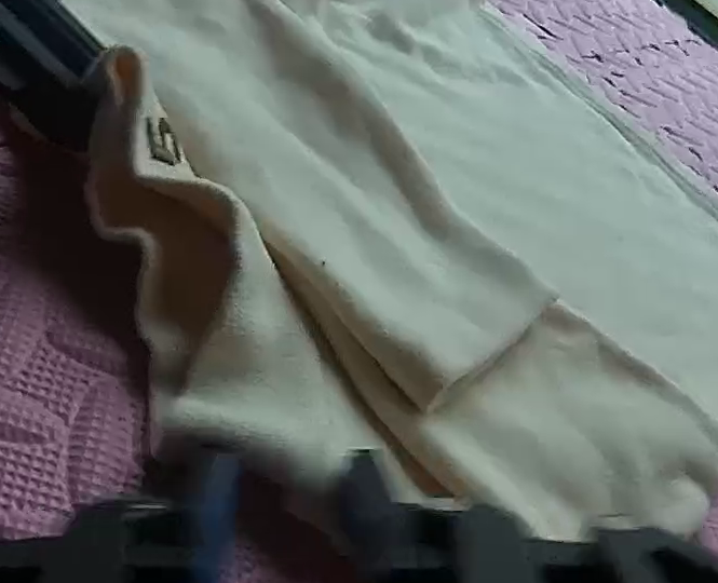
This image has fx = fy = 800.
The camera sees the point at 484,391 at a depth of twenty-one centimetres.
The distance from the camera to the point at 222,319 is eighteen centimetres.
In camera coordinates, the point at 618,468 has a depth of twenty centimetres.
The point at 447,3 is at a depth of forty-one centimetres.
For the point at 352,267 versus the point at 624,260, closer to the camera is the point at 352,267.
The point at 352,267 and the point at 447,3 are twenty-five centimetres apart.
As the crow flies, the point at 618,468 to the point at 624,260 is thirteen centimetres.
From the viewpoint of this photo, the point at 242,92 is twenty-six centimetres away.
